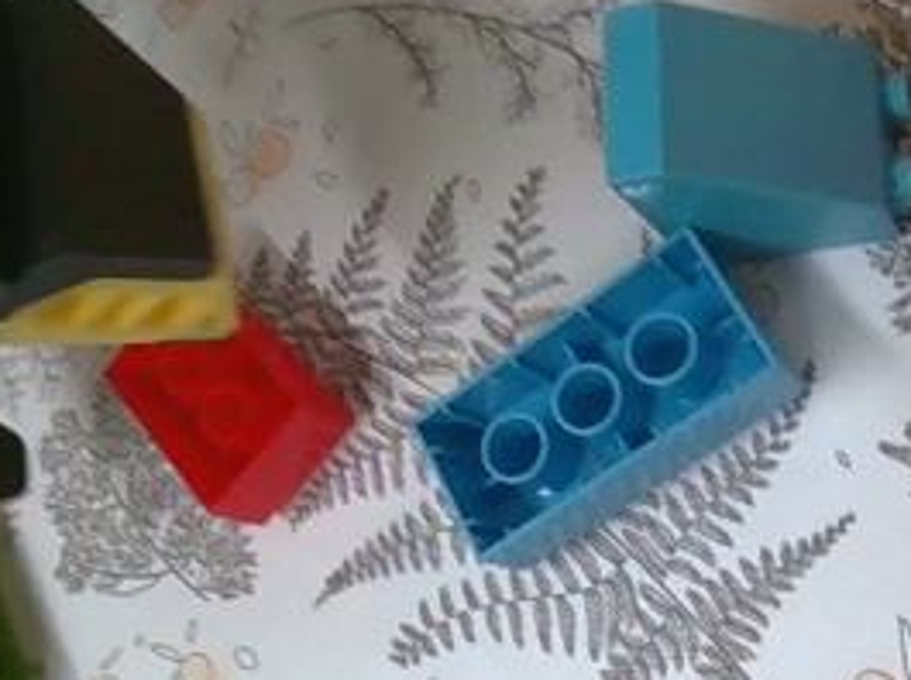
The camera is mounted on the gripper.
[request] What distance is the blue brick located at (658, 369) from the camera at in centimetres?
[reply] 23.9cm
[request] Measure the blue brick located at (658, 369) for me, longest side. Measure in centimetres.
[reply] 6.3cm
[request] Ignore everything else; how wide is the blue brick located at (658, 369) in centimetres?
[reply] 3.5cm
